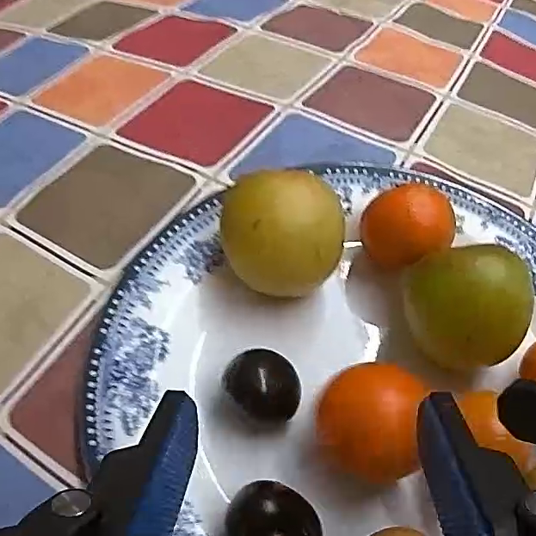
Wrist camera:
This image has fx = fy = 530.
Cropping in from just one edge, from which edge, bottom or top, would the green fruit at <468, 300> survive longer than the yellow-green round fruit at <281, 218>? top
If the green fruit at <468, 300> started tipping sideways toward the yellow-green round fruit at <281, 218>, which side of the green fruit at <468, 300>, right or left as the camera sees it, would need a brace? left
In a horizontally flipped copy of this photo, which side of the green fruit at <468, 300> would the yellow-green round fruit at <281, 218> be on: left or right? right
